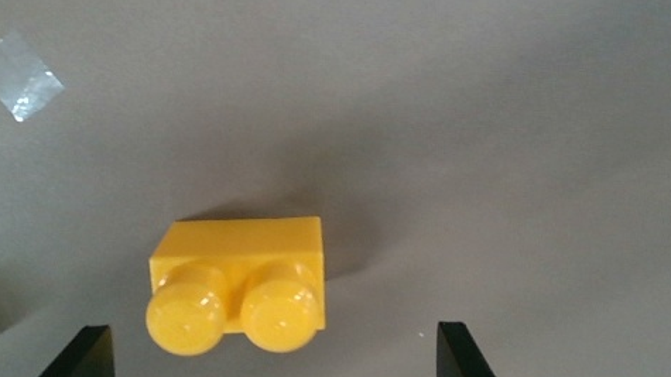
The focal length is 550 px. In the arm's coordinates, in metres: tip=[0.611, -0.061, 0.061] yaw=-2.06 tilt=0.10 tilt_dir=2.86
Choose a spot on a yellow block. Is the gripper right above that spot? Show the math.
Yellow block: pixel (246, 277)
Spot straight below the gripper: (280, 304)
Offset right in the image ~ -0.013 m
Offset up in the image ~ 0.002 m
Image right, in the arm's axes = (cos(yaw), sin(yaw)) = (cos(-2.06), sin(-2.06)) = (-0.470, -0.883)
Image up, in the arm's axes = (-sin(yaw), cos(yaw)) = (0.883, -0.470)
Move = offset right * image right + offset up * image up = -0.013 * (-0.470, -0.883) + 0.002 * (0.883, -0.470) = (0.008, 0.011) m
New position = tip + move = (0.611, -0.061) + (0.008, 0.011) = (0.619, -0.050) m
Distance to move = sqrt(0.008**2 + 0.011**2) = 0.014 m
Lined up (within 0.02 m)? 0.014 < 0.02, so yes
